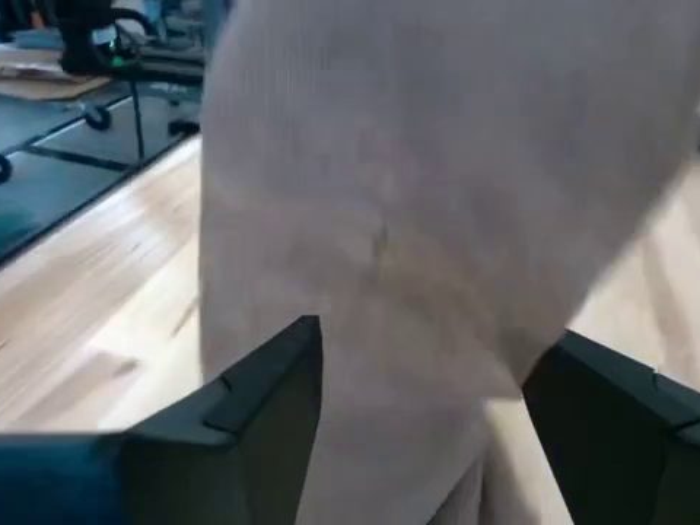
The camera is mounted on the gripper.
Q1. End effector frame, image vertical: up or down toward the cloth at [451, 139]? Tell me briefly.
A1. Up, in its own frame.

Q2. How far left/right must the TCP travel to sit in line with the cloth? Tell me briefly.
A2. That's 3 millimetres right.

